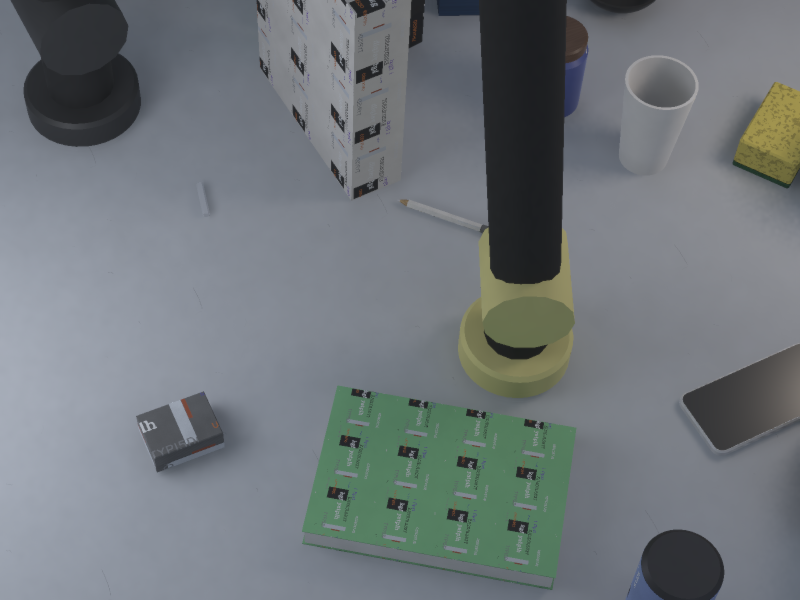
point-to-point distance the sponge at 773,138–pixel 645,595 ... 0.6 m
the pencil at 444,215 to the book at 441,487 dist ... 0.3 m
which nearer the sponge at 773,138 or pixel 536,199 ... pixel 536,199
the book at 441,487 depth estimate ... 1.4 m
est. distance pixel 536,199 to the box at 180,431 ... 0.4 m
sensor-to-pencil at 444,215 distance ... 1.6 m
